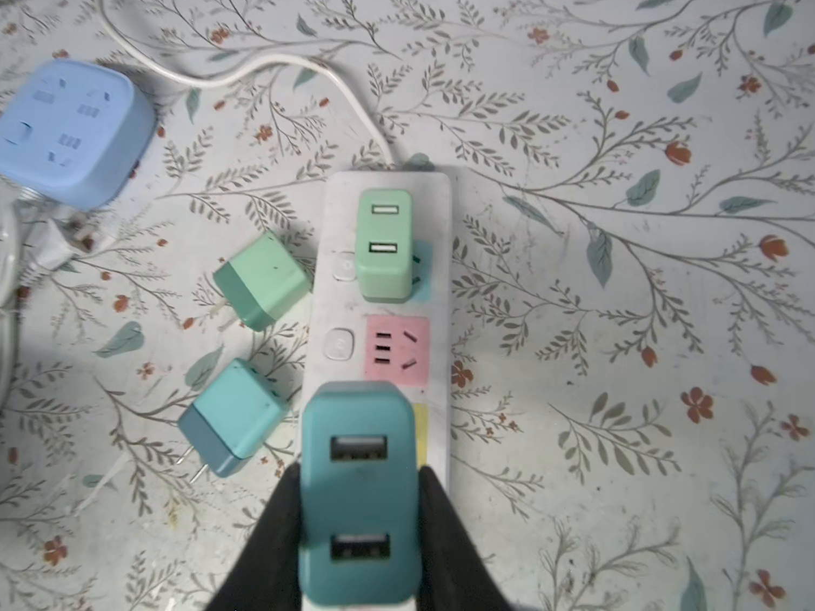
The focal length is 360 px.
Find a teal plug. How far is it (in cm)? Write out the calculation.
Position in the image: (360, 535)
Edge pixels: (300, 493), (418, 493)
Size in pixels = 418 - 300 = 118 px
True size ≈ 2.5 cm
Depth = focal length * true size / size in pixels = 360 * 2.5 / 118 = 7.6 cm
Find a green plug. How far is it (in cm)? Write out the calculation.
Position in the image: (386, 207)
Edge pixels: (355, 245), (412, 245)
Size in pixels = 412 - 355 = 57 px
True size ≈ 2.5 cm
Depth = focal length * true size / size in pixels = 360 * 2.5 / 57 = 15.8 cm
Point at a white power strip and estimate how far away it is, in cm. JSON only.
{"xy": [339, 342], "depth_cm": 19.6}
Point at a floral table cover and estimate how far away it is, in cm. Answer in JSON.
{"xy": [656, 116], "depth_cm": 25.0}
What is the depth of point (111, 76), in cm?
27.0
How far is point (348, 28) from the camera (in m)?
0.300
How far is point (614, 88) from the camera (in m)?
0.259
